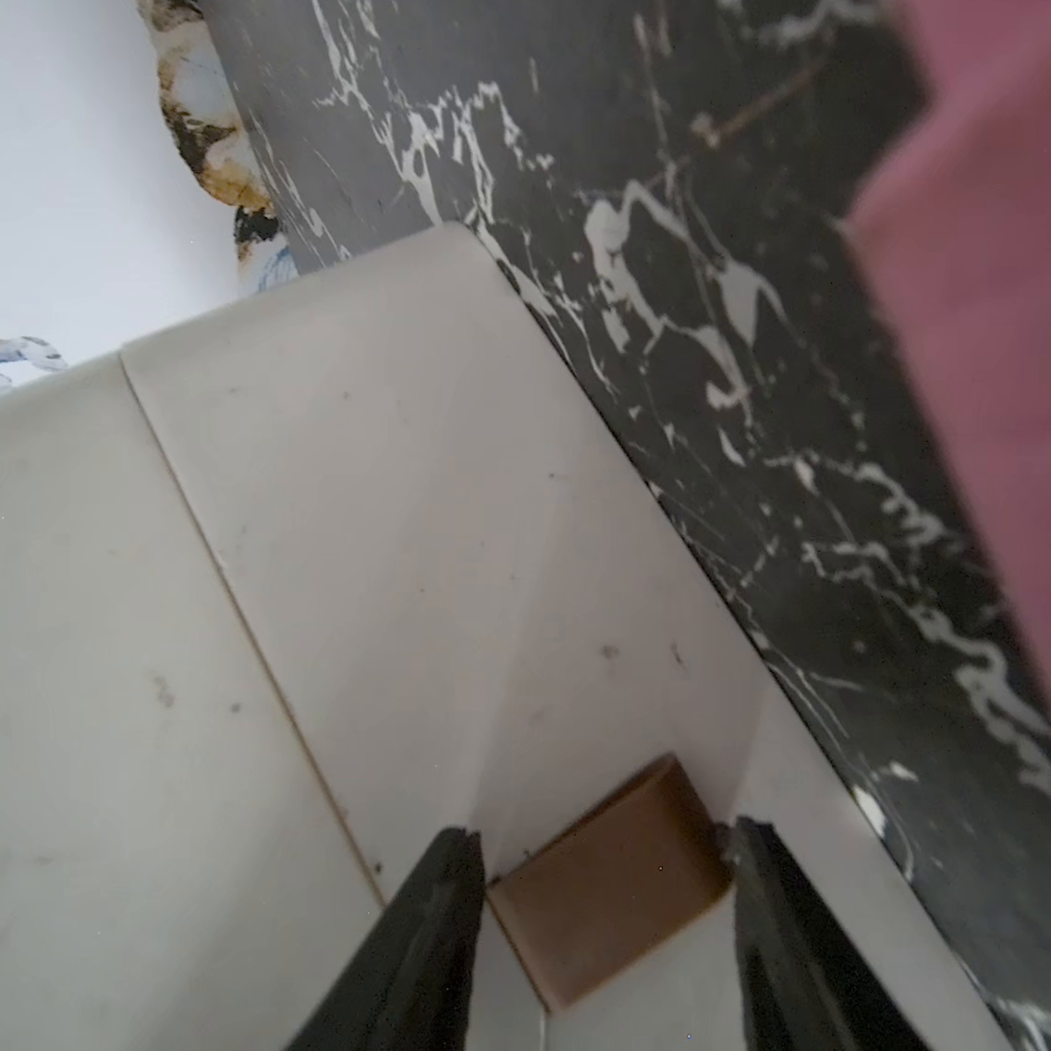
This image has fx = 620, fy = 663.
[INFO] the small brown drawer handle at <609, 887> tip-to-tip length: 37 mm
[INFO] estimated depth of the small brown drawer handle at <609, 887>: 101 mm
